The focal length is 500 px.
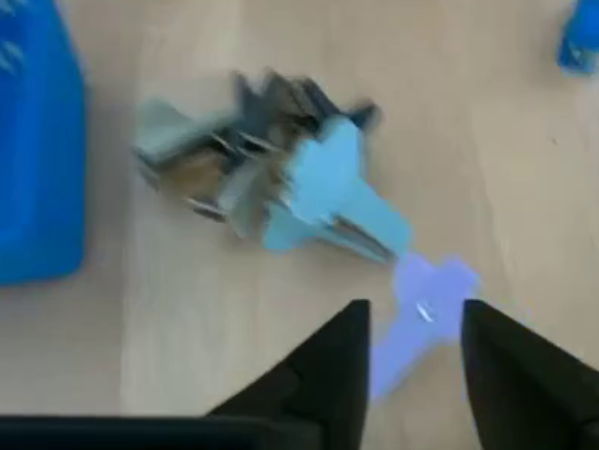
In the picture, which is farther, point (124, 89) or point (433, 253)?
point (124, 89)

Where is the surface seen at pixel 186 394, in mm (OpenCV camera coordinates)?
(-38, 58, 173)

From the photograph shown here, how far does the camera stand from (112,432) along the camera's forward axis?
0.037m

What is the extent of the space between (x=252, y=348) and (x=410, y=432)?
62mm

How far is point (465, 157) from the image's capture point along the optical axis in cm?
19.9

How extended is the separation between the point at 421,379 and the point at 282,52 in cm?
15.2

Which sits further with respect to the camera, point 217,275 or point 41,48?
point 217,275

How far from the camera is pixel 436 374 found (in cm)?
16.7

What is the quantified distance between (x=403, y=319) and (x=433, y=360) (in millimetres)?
18

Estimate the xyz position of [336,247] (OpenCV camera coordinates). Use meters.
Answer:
(0.014, 0.009, 0.188)

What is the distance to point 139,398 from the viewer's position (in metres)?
0.173

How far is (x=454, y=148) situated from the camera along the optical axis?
0.201 metres

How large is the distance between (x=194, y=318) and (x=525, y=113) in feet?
0.525

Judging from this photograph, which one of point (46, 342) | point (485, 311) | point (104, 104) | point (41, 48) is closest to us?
point (485, 311)

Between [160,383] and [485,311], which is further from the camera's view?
[160,383]

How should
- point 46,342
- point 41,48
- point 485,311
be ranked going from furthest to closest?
point 46,342 → point 41,48 → point 485,311

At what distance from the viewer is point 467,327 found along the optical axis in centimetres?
9.6

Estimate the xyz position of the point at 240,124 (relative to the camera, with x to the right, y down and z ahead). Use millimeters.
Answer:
(-19, -33, 169)

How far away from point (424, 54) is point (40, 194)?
163mm

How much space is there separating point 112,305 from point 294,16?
14.9 centimetres

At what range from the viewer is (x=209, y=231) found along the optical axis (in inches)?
7.68

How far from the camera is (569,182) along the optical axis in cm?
19.1

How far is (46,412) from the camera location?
0.573ft
